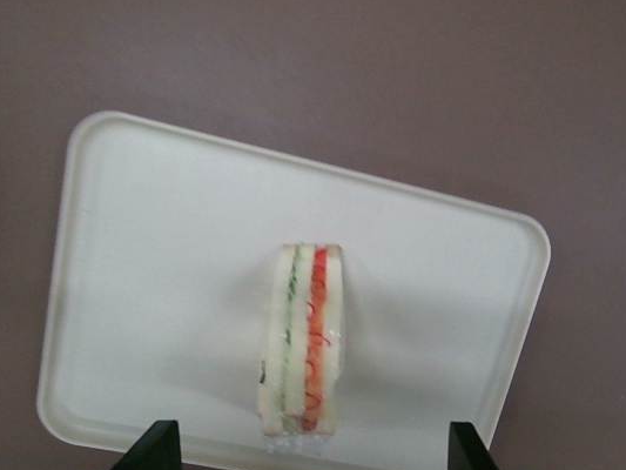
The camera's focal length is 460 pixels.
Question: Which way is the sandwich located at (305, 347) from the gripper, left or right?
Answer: Left

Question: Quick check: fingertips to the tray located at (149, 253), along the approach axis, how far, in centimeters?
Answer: 20.2 cm

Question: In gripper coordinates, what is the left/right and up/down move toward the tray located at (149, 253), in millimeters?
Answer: 145 mm to the left; 42 mm up

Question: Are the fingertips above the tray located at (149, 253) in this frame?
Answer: No

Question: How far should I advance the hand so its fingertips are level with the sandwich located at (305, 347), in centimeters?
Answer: 14.7 cm

